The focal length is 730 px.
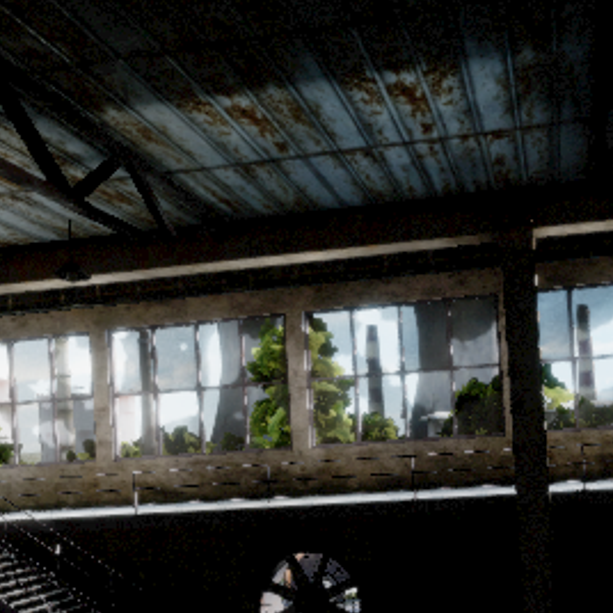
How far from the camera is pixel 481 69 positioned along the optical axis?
9865mm

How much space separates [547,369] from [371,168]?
17.7 m

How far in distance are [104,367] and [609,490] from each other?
10294 millimetres

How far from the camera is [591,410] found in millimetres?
26110

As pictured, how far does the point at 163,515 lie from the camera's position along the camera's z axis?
11979 millimetres

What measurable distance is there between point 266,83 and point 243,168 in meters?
2.68

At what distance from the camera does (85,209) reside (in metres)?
11.0

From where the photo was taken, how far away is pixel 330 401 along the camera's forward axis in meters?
31.3

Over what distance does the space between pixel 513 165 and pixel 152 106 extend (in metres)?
5.71

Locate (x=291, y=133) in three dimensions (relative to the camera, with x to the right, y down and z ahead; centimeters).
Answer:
(-11, -244, 1174)

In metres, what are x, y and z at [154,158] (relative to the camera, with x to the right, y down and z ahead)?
(-2.21, -2.14, 12.70)

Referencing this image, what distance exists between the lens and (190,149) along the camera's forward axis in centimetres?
1235

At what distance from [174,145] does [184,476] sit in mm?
6233

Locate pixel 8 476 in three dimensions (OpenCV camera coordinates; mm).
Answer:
(-5956, 3614, 16018)

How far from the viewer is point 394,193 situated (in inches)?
547

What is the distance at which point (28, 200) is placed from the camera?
47.4 ft

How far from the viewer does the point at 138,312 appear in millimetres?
15679
